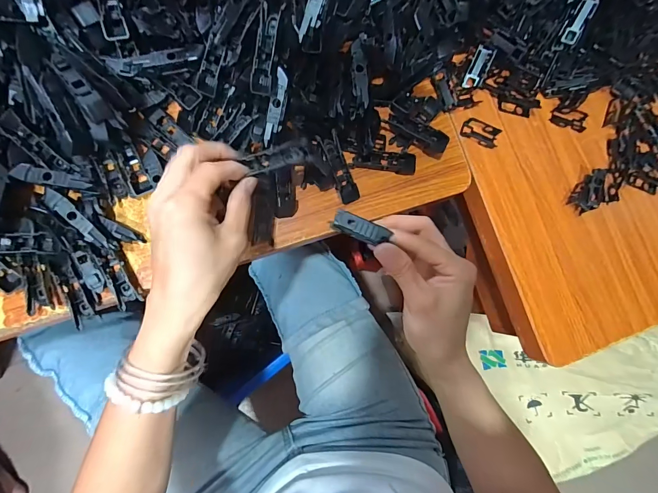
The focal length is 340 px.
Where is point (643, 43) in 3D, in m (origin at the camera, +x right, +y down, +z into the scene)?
(0.347, -0.224, 0.371)

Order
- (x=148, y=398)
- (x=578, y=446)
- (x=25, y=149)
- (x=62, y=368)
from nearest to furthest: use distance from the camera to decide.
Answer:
(x=148, y=398), (x=25, y=149), (x=62, y=368), (x=578, y=446)

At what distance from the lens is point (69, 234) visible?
0.278 metres

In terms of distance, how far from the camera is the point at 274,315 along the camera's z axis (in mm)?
504

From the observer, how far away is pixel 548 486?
0.999 ft

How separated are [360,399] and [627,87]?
485mm

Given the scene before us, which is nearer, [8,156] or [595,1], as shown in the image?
[8,156]

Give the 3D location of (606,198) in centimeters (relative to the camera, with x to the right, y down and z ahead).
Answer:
(30.5, -5.3, 37.0)

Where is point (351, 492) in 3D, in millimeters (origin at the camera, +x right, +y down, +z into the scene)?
(21, 229, 314)

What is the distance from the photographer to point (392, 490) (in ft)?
1.054

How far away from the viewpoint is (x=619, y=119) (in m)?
0.383

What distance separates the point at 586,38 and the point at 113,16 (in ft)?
1.552

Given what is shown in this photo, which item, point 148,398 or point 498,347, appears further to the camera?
point 498,347

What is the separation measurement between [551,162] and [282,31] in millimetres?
312

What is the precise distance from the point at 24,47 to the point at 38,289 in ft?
0.637

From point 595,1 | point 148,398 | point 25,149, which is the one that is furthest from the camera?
point 595,1

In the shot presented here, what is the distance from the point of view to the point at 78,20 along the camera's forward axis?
0.274 m

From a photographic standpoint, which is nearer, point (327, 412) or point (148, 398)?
point (148, 398)

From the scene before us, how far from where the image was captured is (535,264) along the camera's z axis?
0.352 m

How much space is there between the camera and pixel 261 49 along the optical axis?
27.7 cm

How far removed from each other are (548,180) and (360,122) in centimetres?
21.9

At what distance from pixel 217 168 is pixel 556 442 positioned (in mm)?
762

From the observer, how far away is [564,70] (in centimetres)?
37.2
